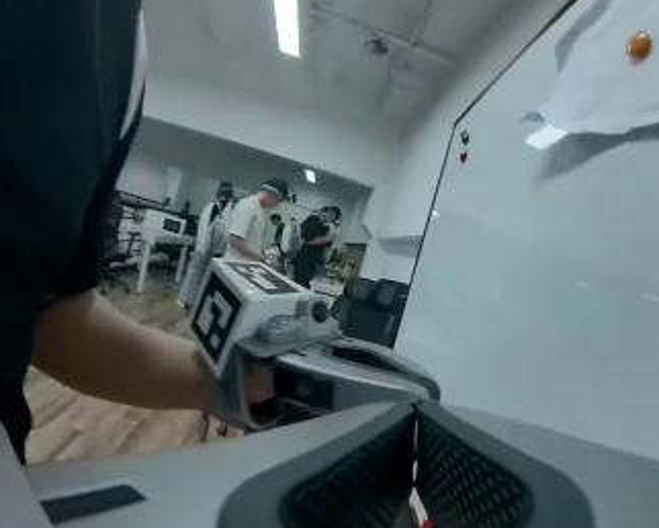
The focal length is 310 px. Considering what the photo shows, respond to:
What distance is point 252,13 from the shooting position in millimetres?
2391

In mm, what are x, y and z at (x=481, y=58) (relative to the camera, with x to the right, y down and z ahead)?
(1014, -1519, 1778)

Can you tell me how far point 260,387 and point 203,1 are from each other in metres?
3.581

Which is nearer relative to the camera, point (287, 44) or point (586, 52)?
point (586, 52)

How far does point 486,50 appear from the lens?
1.693 meters

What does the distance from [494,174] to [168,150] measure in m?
4.711

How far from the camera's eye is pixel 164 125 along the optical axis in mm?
4098

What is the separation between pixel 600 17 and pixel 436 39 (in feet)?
6.937

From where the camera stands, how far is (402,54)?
216.6cm

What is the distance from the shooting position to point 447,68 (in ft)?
6.759

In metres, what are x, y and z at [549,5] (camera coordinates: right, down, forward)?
(1.058, -1.416, 1.046)

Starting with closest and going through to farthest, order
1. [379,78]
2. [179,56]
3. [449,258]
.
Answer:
[449,258]
[379,78]
[179,56]

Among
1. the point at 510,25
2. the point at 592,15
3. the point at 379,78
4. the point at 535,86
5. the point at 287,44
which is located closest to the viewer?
the point at 592,15

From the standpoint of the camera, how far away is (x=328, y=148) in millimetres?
3931

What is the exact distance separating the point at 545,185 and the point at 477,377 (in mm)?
288

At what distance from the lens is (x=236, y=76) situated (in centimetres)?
346.8

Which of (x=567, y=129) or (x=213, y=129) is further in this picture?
(x=213, y=129)

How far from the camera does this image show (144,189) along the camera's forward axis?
4.387 meters

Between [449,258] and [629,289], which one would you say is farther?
[449,258]

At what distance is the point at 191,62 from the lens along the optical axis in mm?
3508

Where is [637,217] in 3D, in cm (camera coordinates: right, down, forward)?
(24.2, -3.7, 16.5)

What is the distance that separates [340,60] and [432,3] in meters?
1.113

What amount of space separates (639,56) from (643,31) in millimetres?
33
